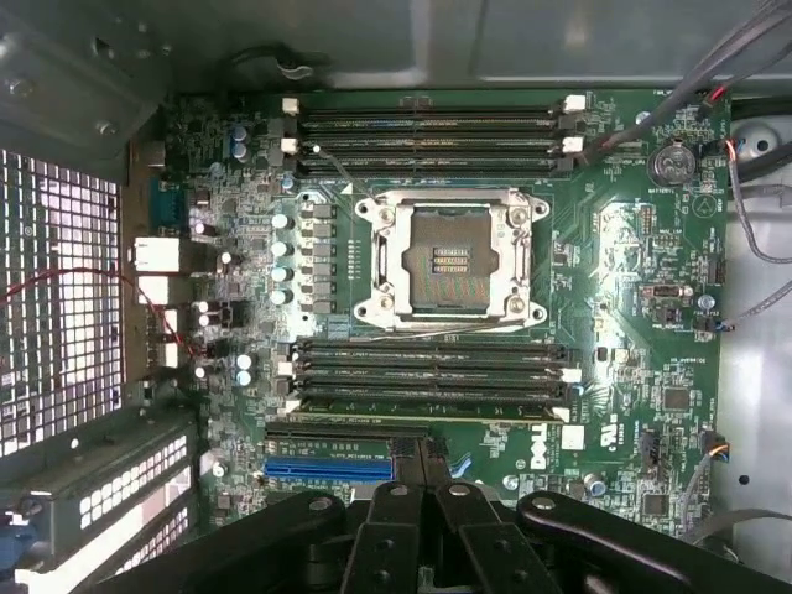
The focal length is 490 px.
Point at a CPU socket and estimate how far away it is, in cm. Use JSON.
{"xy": [449, 248], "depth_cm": 26.4}
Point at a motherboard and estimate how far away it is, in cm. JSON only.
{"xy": [416, 271], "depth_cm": 26.5}
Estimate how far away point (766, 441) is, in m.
0.263
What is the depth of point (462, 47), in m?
0.222
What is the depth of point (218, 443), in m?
0.283
